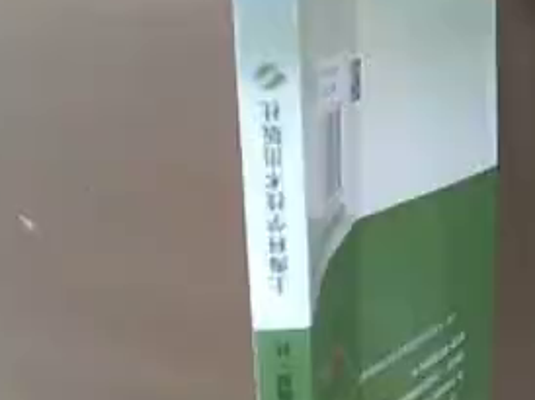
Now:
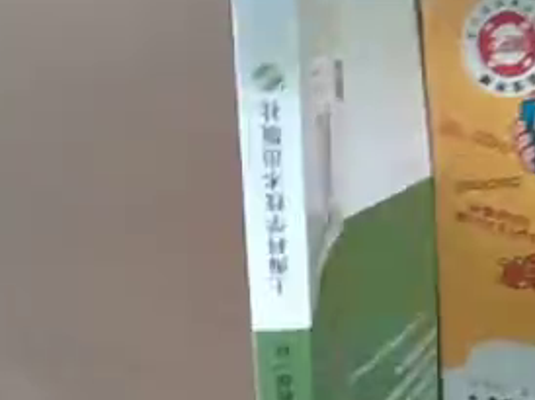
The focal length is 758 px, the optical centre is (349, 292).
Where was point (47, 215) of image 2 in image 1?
[183, 186]
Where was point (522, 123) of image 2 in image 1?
out of view
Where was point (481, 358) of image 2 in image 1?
out of view
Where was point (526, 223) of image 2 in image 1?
out of view
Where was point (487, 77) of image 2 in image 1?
out of view
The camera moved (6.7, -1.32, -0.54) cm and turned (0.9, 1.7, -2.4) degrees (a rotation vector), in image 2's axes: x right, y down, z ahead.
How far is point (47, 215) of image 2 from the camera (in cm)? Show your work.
Same point in image 1: (183, 186)
Lens distortion: small
Corrected for the turn = (183, 186) rotated by (-0.9, -1.7, 2.4) degrees = (164, 190)
Disparity in x = 164 − 47 = 117 px
Pixels from centre = 164 − 349 = -185 px
Depth = (focal length × move right − pixels from centre × move ahead) / disparity = (758 × 6.7 − (-185) × (-0.54)) / 117 = (5078.6 − 99.9) / 117 = 4978.7 / 117 = 42.6 cm
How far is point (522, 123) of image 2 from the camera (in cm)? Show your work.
Same point in image 1: out of view, so can't triangulate
Depth by eye ≈ 23.4 cm
